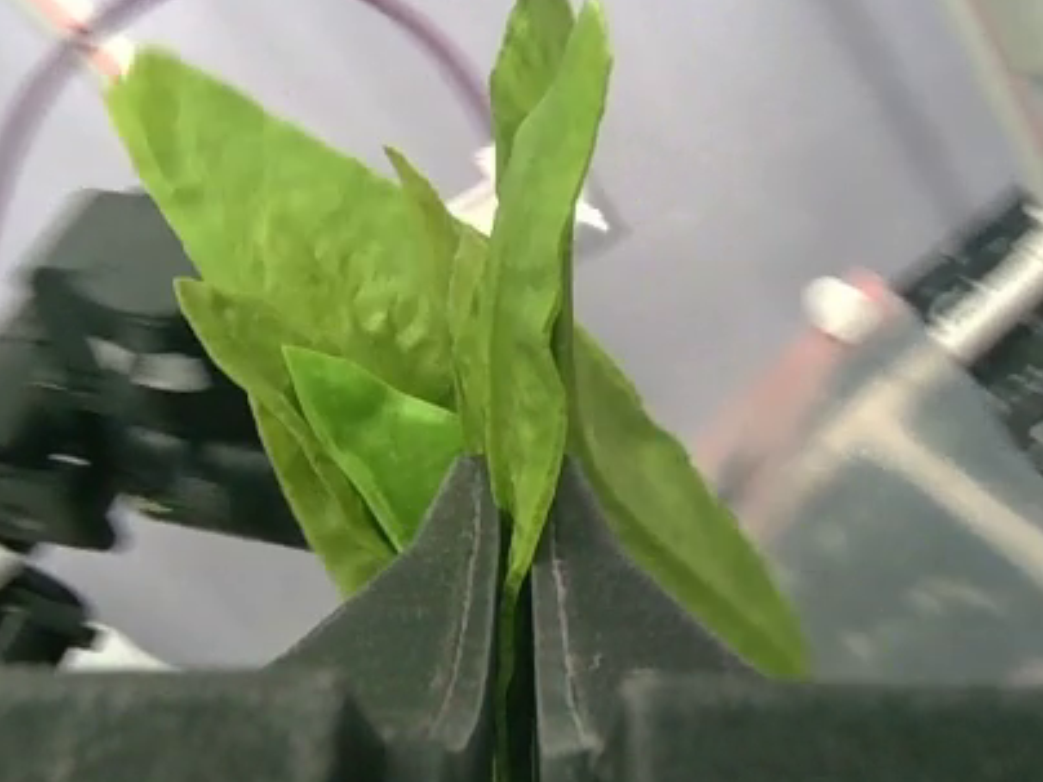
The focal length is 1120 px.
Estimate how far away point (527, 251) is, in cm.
11.9
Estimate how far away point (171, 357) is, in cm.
30.3
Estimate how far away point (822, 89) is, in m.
0.815
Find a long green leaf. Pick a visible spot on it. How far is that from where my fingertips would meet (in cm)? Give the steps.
Where the fingertips would meet: pixel (519, 477), depth ≈ 14.9 cm
Long green leaf: pixel (391, 437), depth ≈ 14.4 cm
Ahead = object depth - fingertip depth = 14.4 - 14.9 = -0.5 cm
Right of the fingertips ≈ -1.6 cm
Down from the fingertips ≈ -0.6 cm
Distance = √(ahead² + right² + down²) = √((-0.5)² + (-1.6)² + (-0.6)²) = 1.8 cm
